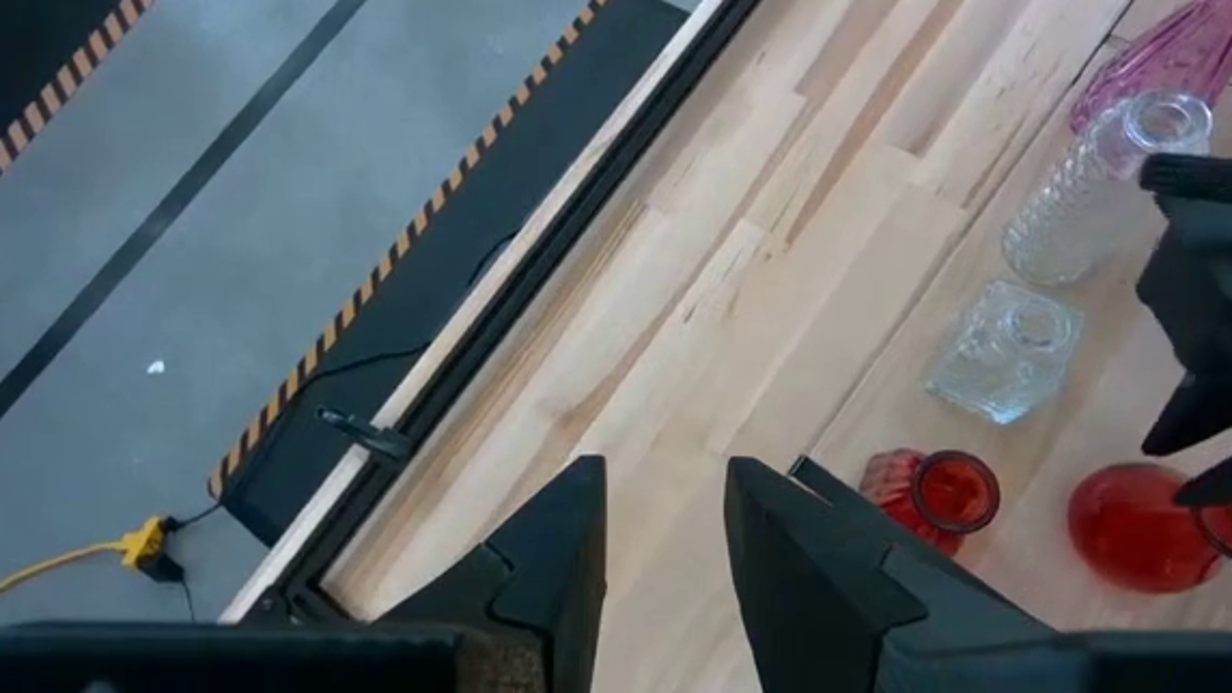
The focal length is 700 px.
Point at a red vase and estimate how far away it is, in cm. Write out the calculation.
Position in the image: (935, 491)
Edges: (886, 455), (987, 524)
Size in pixels = √((987 − 886)² + (524 − 455)²) = 122 px
True size ≈ 6.3 cm
Depth = focal length × true size / size in pixels = 700 × 6.3 / 122 = 36.1 cm
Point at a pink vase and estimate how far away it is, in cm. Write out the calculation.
Position in the image: (1183, 57)
Edges: (1159, 24), (1214, 99)
Size in pixels = √((1214 − 1159)² + (99 − 24)²) = 93 px
True size ≈ 5.2 cm
Depth = focal length × true size / size in pixels = 700 × 5.2 / 93 = 39.1 cm
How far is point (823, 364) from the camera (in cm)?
49.0
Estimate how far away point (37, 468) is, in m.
1.57
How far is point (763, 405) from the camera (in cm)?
48.7
